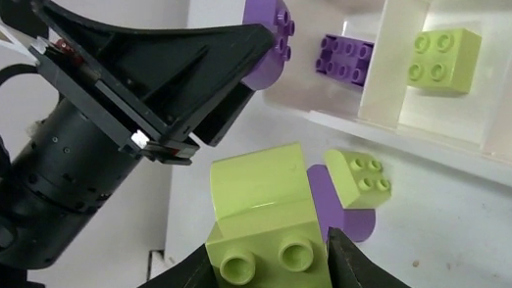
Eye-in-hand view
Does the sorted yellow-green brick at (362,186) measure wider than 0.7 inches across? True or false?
True
